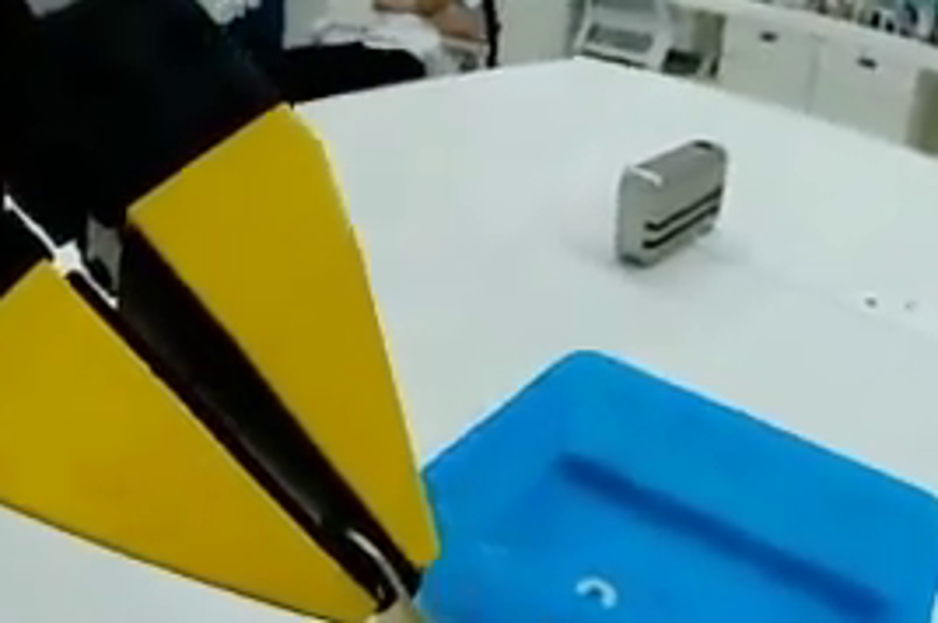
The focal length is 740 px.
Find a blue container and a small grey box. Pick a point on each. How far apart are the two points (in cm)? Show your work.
Blue container: pixel (659, 551), depth ≈ 27.5 cm
Small grey box: pixel (666, 194), depth ≈ 48.1 cm
Difference in the image plane ≈ 18.7 cm
Depth difference = 48.1 - 27.5 = 20.6 cm
Distance = sqrt(difference in the image plane^2 + depth difference^2) = sqrt(18.7^2 + 20.6^2) = 27.8 cm
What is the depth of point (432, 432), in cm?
34.0
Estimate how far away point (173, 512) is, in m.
0.060
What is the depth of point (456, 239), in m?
0.522
